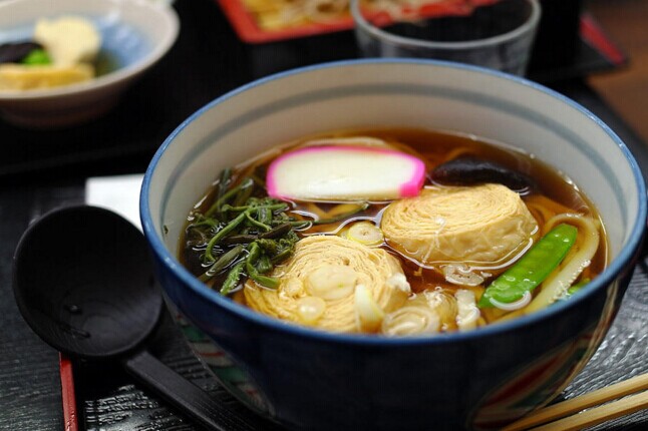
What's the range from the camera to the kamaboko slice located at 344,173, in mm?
approx. 429 millimetres
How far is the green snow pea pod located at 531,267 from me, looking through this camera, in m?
approx. 0.379 metres
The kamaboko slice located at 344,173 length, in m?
approx. 0.058 metres
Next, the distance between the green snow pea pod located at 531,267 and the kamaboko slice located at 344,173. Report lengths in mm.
approx. 85 millimetres
